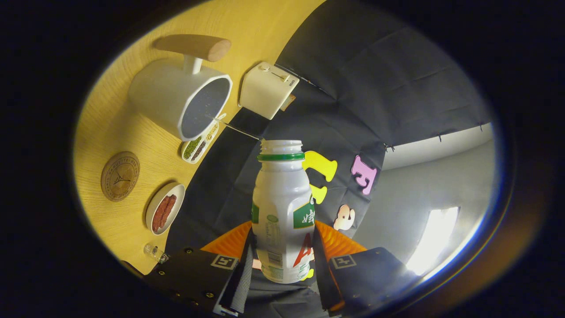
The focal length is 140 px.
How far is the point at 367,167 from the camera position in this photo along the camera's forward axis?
0.93 meters

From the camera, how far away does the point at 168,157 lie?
0.24 m

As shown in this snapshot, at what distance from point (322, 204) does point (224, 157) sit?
0.62 meters

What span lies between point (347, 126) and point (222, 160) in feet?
2.59

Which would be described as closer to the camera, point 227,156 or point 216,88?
point 216,88

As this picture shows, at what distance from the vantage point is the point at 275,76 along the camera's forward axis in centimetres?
34.3

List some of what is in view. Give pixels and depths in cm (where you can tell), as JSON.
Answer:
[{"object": "bottle", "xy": [283, 211], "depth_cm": 9.5}, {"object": "table", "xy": [110, 115]}, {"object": "small white box", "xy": [267, 88], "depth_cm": 36.3}, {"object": "coaster", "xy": [120, 176]}, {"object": "cup", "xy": [181, 99], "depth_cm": 7.1}]

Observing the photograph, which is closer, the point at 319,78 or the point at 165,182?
the point at 165,182

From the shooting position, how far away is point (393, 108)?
64.0 cm

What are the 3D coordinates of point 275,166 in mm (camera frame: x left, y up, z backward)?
(7, -2, -100)

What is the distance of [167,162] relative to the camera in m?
0.25

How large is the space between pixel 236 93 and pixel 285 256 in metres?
0.52

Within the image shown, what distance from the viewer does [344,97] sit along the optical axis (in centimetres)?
76.3

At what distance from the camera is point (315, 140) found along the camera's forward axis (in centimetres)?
79.9

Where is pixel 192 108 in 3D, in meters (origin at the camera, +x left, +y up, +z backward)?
(0.103, 0.072, -0.125)

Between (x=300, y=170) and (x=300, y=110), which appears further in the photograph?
(x=300, y=110)

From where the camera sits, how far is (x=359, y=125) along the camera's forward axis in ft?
2.98

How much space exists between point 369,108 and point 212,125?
89.1 centimetres
